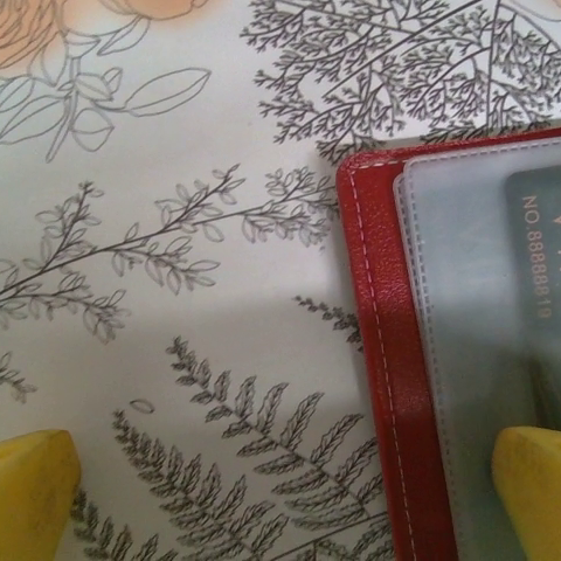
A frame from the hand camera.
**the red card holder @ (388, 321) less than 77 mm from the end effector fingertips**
Yes

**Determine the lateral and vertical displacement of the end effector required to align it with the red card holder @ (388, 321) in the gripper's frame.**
Right by 18 mm and up by 22 mm

